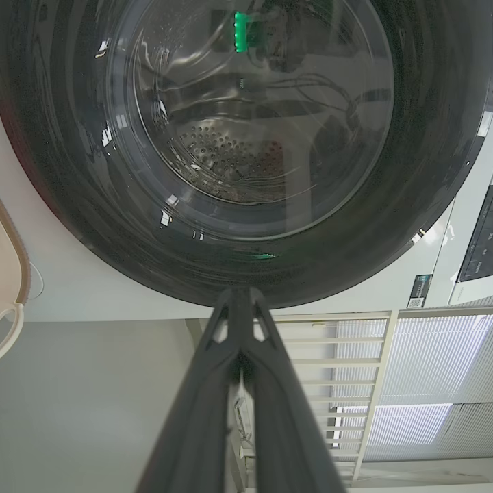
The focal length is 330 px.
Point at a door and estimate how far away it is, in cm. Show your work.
Position in the image: (450, 136)
Edge pixels: (16, 154), (477, 154)
Size in pixels = 477 - 16 = 461 px
True size ≈ 48.8 cm
Depth = focal length * true size / size in pixels = 330 * 48.8 / 461 = 34.9 cm
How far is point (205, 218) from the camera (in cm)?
43.5
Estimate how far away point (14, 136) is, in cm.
34.7
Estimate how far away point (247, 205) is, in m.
0.439
